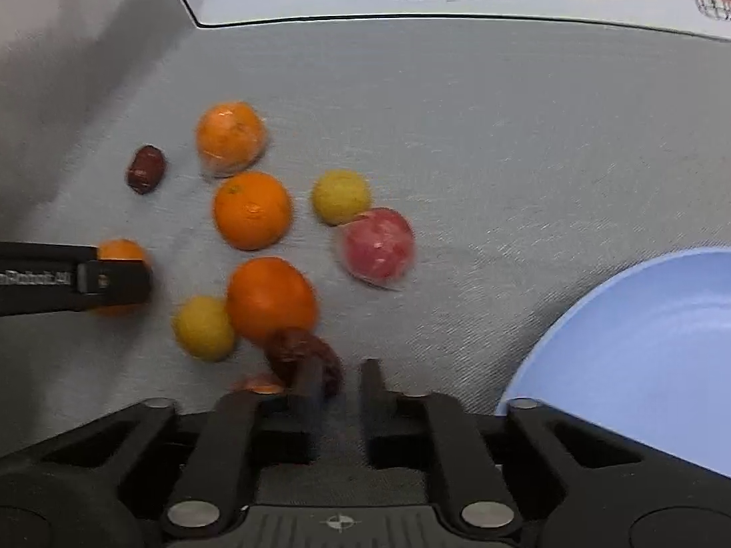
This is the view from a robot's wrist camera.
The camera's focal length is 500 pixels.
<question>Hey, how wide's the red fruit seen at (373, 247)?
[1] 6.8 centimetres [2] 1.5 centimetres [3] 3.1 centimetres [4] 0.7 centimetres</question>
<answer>3</answer>
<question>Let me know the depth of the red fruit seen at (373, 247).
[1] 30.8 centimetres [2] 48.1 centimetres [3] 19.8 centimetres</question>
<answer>3</answer>
